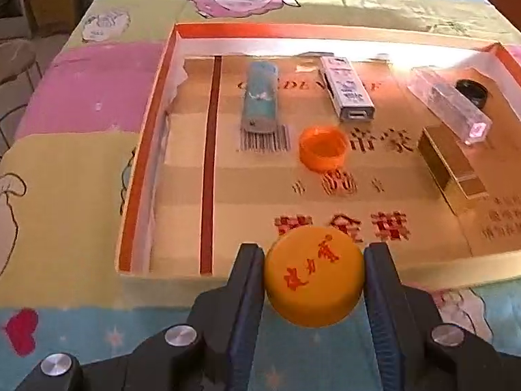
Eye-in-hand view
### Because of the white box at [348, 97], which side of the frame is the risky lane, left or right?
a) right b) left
a

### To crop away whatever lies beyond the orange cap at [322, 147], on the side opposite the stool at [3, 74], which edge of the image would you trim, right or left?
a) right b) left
a

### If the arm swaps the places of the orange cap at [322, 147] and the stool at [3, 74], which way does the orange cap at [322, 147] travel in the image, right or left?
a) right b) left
b

